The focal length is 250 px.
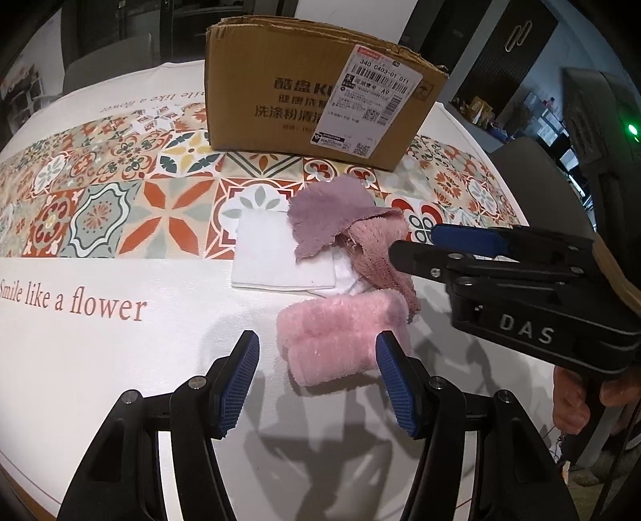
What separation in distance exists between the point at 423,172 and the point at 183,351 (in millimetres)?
365

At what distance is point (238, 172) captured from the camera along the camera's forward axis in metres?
0.236

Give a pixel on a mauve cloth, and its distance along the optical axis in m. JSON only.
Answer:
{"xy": [329, 213], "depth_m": 0.212}

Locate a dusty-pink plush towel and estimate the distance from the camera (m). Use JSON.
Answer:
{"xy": [376, 256], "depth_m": 0.174}

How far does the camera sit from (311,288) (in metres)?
0.197

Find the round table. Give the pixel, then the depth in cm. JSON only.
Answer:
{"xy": [120, 360], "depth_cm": 13.3}

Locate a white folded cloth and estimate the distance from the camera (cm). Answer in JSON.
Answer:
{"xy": [277, 261], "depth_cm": 20.0}

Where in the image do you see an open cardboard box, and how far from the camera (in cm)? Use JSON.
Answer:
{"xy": [316, 92], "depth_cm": 18.8}

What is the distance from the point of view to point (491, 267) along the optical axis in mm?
79

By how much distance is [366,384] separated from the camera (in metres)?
0.172

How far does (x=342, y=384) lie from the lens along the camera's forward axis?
0.168 m

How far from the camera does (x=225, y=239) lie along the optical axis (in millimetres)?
199

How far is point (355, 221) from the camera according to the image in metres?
0.184

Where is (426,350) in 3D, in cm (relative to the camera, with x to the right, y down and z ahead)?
(9.6, 6.9, 19.5)

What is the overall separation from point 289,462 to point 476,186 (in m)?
0.471

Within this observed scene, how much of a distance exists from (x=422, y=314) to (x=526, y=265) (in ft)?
0.473

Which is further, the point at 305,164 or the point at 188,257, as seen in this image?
the point at 305,164

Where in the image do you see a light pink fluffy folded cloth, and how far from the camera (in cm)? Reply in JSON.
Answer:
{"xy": [340, 340], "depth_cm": 14.7}

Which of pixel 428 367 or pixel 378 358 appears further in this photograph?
pixel 428 367

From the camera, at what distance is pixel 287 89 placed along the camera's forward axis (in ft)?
0.602

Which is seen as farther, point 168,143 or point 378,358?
point 168,143

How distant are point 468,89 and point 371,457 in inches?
112.80

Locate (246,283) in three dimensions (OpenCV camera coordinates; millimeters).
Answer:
(-55, 8, 185)
